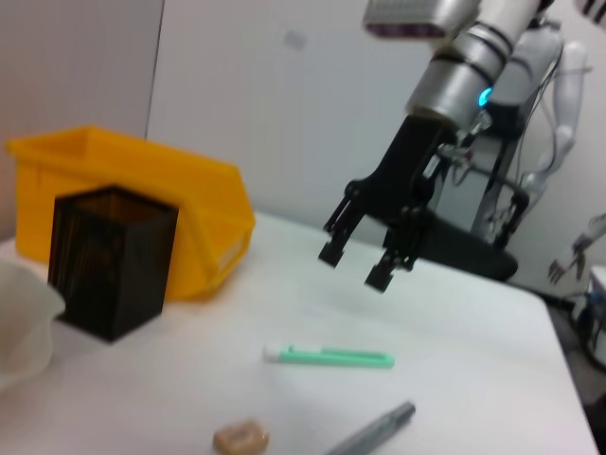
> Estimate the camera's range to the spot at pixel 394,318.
63.5 centimetres
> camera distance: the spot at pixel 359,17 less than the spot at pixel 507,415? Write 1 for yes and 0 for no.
0
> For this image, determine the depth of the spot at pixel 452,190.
261.9 centimetres
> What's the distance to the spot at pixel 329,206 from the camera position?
88.8 centimetres
